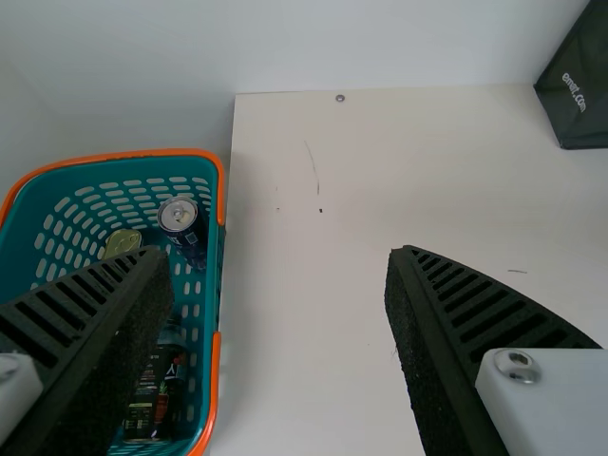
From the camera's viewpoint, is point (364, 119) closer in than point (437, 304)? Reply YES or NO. NO.
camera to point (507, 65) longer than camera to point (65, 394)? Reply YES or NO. YES.
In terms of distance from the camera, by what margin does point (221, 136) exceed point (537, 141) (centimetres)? ~14.0 centimeters.
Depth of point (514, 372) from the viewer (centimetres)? ~6.5 centimeters.
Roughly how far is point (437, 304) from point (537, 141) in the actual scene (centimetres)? ~56.5 centimeters.
